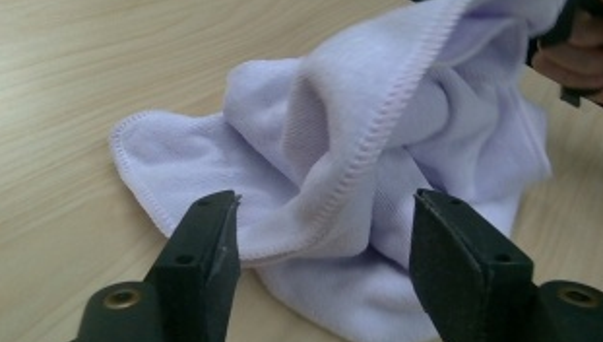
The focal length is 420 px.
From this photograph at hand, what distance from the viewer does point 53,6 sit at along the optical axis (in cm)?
30.2

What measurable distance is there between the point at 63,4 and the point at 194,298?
1.044 feet

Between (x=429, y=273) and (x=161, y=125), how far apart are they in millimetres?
175

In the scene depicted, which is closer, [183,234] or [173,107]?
[183,234]

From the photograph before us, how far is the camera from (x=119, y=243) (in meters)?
0.189

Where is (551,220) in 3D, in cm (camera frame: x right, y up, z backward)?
(17.5, -3.5, -29.9)

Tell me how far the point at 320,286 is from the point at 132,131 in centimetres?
12.4

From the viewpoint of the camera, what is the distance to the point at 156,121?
22.3 centimetres

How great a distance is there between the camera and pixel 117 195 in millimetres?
206

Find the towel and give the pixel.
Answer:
(359, 158)

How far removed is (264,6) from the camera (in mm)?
398

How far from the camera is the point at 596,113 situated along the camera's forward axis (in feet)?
1.484

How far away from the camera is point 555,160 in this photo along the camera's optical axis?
1.180 feet

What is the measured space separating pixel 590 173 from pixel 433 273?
1.148ft

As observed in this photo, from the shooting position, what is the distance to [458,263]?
0.077m

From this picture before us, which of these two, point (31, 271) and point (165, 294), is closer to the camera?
point (165, 294)

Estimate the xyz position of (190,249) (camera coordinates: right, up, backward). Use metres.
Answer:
(-0.020, -0.014, -0.076)

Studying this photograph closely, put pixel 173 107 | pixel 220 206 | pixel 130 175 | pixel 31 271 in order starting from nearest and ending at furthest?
pixel 220 206 → pixel 31 271 → pixel 130 175 → pixel 173 107
